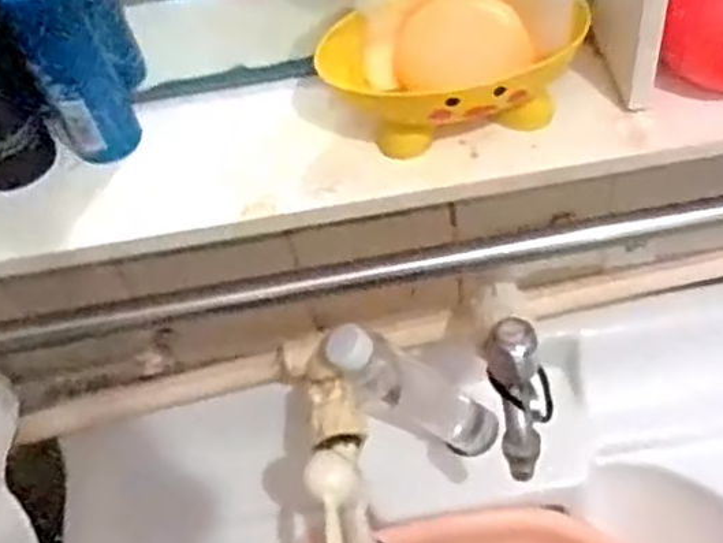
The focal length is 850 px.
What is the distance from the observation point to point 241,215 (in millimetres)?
395

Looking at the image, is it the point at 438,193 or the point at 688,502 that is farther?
the point at 688,502

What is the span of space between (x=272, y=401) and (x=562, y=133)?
35.8 centimetres

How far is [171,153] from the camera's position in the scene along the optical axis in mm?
422

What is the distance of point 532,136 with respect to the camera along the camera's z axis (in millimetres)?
393

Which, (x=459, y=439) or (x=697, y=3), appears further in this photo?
(x=459, y=439)

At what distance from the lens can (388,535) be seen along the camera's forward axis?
0.635 m

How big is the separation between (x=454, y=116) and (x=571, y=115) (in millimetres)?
69

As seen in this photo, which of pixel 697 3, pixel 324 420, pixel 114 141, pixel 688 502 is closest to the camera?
pixel 697 3

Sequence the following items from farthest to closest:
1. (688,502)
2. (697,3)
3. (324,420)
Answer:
(688,502), (324,420), (697,3)

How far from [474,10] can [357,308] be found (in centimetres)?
30.9

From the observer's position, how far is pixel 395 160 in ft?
1.316

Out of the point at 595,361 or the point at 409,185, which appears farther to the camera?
the point at 595,361

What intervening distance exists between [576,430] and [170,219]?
0.399 m

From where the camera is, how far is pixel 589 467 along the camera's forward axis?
662 mm

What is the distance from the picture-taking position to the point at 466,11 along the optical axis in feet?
1.277

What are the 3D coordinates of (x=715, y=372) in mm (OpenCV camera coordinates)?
(283, 81, 655)

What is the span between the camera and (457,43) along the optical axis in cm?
39.0

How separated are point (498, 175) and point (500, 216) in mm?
176

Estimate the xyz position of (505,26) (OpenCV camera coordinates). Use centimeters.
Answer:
(6.7, -11.4, 38.5)

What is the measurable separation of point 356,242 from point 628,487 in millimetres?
301

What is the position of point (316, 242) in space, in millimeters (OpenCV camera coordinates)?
(-29, -20, 571)

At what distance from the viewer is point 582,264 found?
556mm
